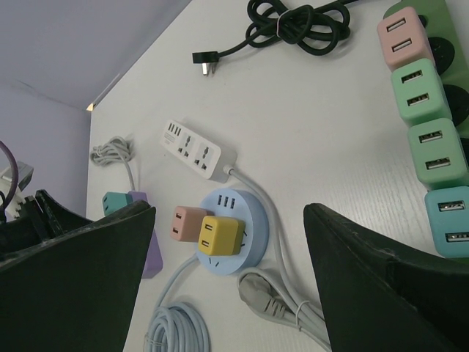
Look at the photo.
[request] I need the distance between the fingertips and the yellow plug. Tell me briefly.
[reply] I estimate 0.165 meters.
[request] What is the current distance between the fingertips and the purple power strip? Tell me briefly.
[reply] Distance is 0.360 meters.
